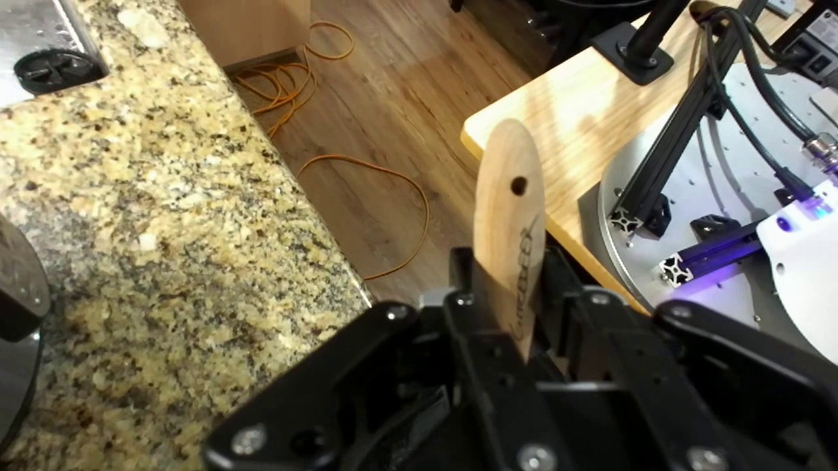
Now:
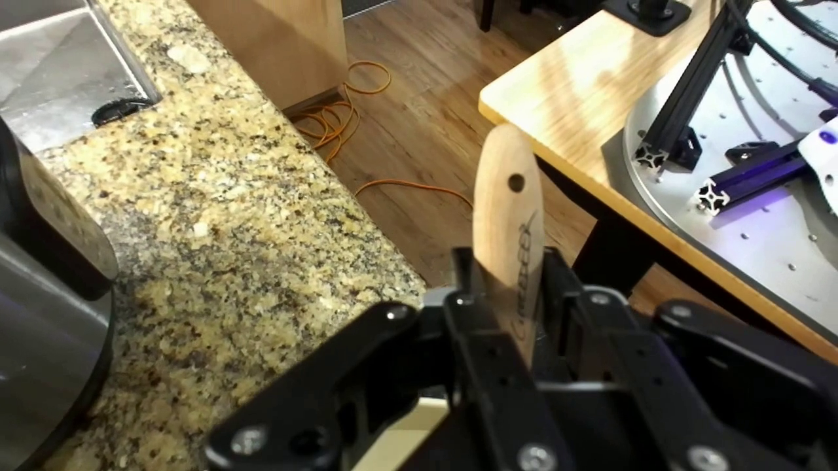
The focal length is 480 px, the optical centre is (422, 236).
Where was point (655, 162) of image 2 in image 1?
[628, 227]
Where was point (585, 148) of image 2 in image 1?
[562, 199]
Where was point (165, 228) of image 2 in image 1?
[106, 236]
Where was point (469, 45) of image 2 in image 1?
[437, 23]
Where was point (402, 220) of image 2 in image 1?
[350, 199]
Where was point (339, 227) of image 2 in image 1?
[304, 255]
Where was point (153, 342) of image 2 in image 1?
[85, 374]
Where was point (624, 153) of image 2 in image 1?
[598, 210]
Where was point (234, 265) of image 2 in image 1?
[185, 288]
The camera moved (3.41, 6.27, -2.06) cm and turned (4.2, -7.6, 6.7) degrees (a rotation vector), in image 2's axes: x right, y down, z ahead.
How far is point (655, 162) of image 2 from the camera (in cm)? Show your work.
Same point in image 1: (628, 227)
Lens distortion: small
Without the rotation = (628, 227) rotated by (-4.2, 7.6, -6.7) degrees = (708, 233)
Shift in y = 233 − 162 = 71 px
Pixels from centre = 233 − 236 = -3 px
Depth = (focal length × move down − pixels from centre × move ahead) ÷ shift = (480 × 6.27 − (-3) × (-2.06)) ÷ 71 = (3009.6 − 6.18) ÷ 71 = 3003.42 ÷ 71 = 42.3 cm
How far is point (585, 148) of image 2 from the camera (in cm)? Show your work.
Same point in image 1: (562, 199)
Lens distortion: small
Without the rotation = (562, 199) rotated by (-4.2, 7.6, -6.7) degrees = (630, 213)
Shift in y = 213 − 148 = 65 px
Pixels from centre = 213 − 236 = -23 px
Depth = (focal length × move down − pixels from centre × move ahead) ÷ shift = (480 × 6.27 − (-23) × (-2.06)) ÷ 65 = (3009.6 − 47.38) ÷ 65 = 2962.22 ÷ 65 = 45.6 cm
